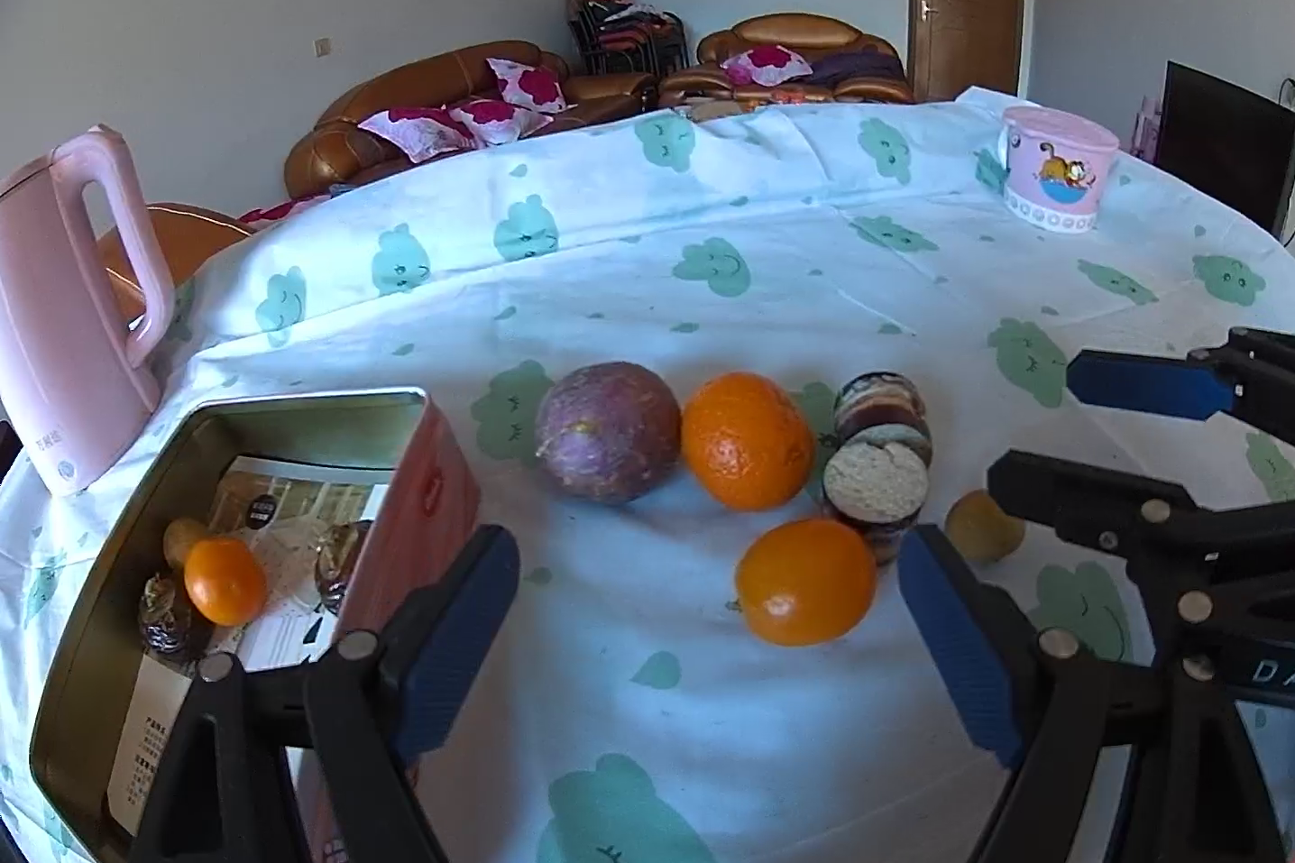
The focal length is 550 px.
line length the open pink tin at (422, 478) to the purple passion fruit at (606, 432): 6.1 cm
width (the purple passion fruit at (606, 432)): 4.6 cm
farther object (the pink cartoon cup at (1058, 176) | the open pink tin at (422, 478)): the pink cartoon cup
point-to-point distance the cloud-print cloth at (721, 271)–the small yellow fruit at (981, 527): 21.7 cm
